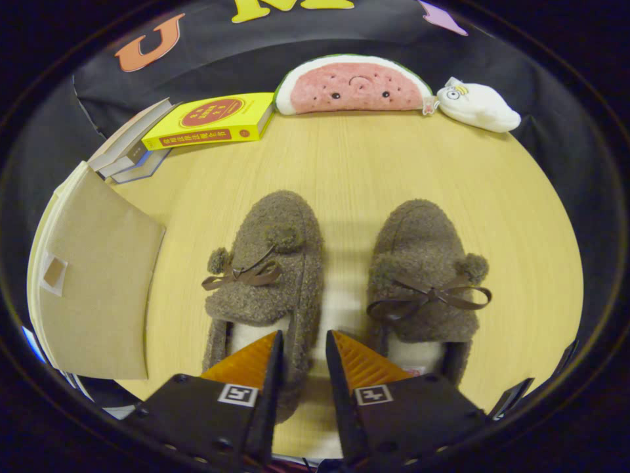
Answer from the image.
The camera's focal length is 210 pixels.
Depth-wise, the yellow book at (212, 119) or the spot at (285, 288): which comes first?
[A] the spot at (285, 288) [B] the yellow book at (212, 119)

A

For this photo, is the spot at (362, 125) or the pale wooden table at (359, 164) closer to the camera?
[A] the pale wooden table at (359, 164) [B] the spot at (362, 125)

A

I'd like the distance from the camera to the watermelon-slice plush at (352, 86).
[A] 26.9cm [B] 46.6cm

A

